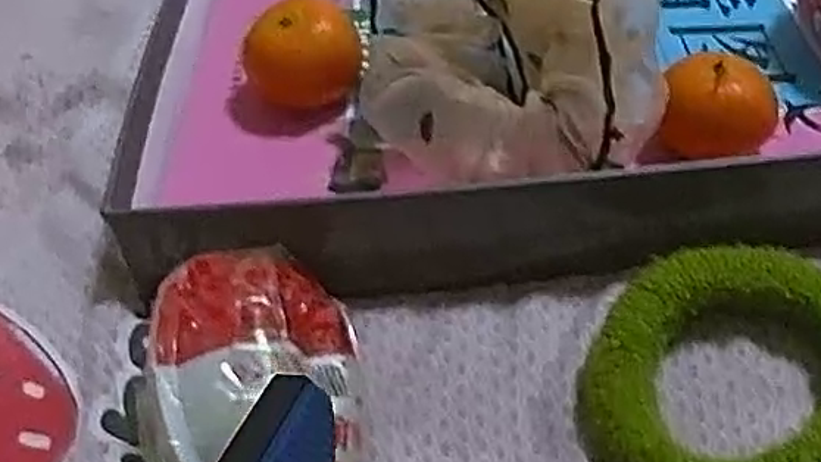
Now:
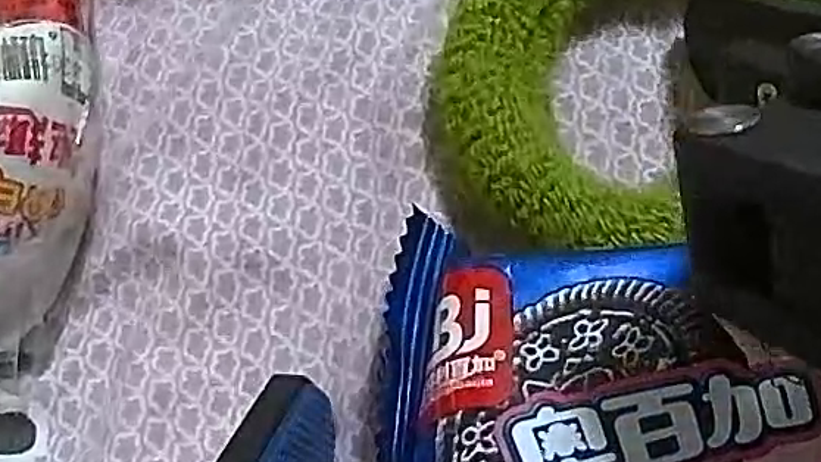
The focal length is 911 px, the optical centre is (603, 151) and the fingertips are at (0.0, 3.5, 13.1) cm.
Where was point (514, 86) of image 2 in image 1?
[639, 396]
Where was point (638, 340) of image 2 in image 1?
out of view
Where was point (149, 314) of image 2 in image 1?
out of view
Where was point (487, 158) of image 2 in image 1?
[625, 441]
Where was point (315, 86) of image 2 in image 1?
[498, 386]
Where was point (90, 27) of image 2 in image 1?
[356, 352]
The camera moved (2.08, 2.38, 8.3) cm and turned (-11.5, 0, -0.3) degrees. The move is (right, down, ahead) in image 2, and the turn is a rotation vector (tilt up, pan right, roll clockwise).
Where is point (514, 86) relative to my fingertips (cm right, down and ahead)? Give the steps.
Same point in image 1: (639, 396)
Lens distortion: small
With the camera's turn undone = (639, 396) rotated by (11.5, 0, 0.3) degrees = (637, 208)
Shift in x = 637 - 514 = 123 px
Pixels from centre = 637 - 603 = 34 px
Depth = (focal length * move right - pixels from centre * move ahead) / shift = (911 * 2.08 - 34 * 8.3) / 123 = (1894.88 - 282.2) / 123 = 1612.68 / 123 = 13.1 cm
Right of the camera = (x - centre x) * depth / focal length = (514 - 603) * 13.1 / 911 = -1.3 cm
Down from the camera = (y - centre y) * depth / focal length = (86 - 151) * 13.1 / 911 = -0.9 cm
From the fingertips = (right, down, depth) - fingertips = (-1.3, -0.9, 13.1) - (0.0, 3.5, 13.1) = (-1.3, -4.4, 0.0) cm
Is that point where the fingertips would close? no
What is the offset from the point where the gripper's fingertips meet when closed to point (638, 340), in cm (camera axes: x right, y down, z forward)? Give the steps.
Same point in image 1: out of view, so can't triangulate
Depth by eye: about 10.0 cm
Right of the camera = (x - centre x) * depth / focal length = (638 - 603) * 10.0 / 911 = 0.4 cm
Down from the camera = (y - centre y) * depth / focal length = (340 - 151) * 10.0 / 911 = 2.1 cm
From the fingertips = (right, down, depth) - fingertips = (0.4, 2.1, 10.0) - (0.0, 3.5, 13.1) = (0.4, -1.4, -3.1) cm
Is that point where the fingertips would close? no
